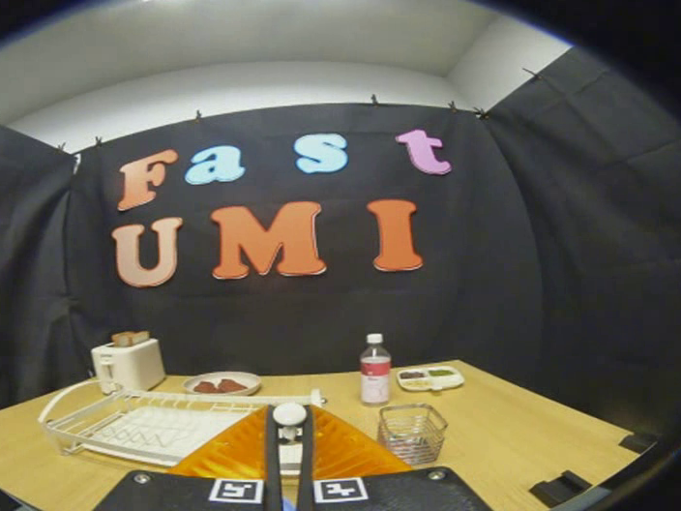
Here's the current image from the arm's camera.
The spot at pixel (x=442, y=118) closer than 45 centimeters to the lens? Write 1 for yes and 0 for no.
0
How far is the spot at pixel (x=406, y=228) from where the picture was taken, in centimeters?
It's roughly 100.3 centimeters from the lens.
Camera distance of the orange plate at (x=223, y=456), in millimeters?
Estimated at 80 millimeters.
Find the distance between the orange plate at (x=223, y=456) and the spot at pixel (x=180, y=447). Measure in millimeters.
Straight line: 446 millimeters.
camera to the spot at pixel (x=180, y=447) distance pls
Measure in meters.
I'd estimate 0.366 meters.
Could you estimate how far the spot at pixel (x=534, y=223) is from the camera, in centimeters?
Close to 102.5 centimeters.
